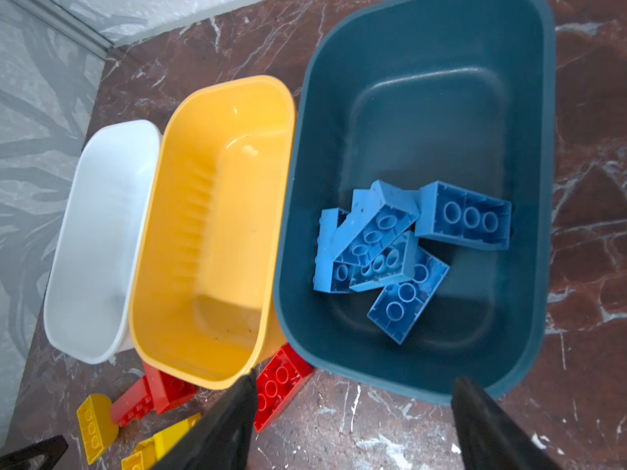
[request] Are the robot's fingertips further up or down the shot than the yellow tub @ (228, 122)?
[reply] In the shot, the robot's fingertips appear further down.
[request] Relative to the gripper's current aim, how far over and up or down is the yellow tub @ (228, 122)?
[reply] Needs 0.130 m to the left and 0.062 m up to point at the yellow tub @ (228, 122).
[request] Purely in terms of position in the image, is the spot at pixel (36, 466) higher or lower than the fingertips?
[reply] The spot at pixel (36, 466) is lower in the image.
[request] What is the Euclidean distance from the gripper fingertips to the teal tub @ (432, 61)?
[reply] Around 0.241 m, I'd say.
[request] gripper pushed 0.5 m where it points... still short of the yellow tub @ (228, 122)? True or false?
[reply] False.
